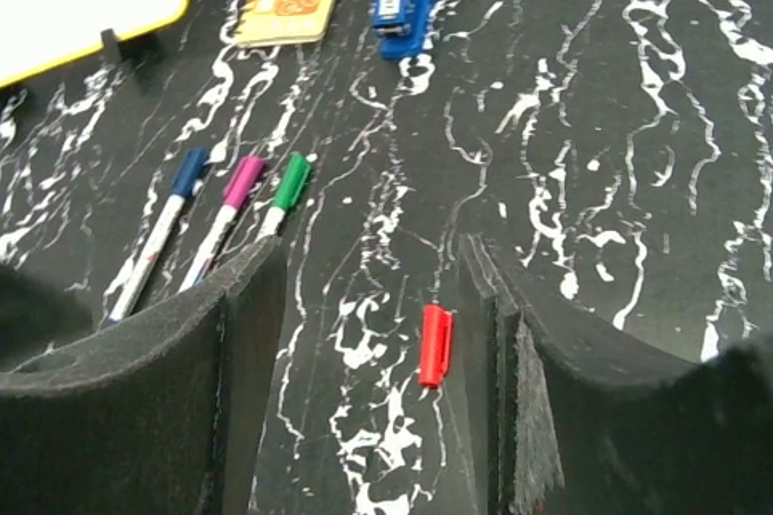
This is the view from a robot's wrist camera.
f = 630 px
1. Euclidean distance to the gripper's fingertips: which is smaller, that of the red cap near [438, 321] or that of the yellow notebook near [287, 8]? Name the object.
The red cap.
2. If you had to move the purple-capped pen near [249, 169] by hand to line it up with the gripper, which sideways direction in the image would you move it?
Right.
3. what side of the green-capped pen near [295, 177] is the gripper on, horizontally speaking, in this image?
Right.
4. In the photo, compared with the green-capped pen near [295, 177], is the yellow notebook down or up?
Up.
